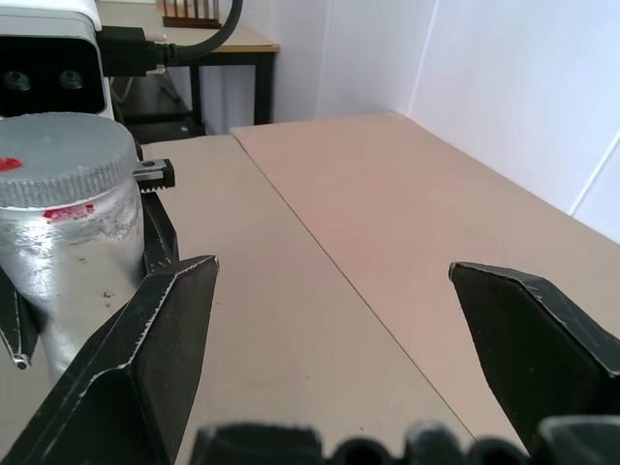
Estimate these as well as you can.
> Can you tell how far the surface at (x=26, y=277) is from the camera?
Roughly 109mm.
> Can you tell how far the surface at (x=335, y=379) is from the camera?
Roughly 326mm.
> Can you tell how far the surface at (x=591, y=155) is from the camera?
Roughly 565mm.
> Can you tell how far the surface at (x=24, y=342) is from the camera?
Roughly 112mm.
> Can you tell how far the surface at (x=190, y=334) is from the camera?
Roughly 81mm.
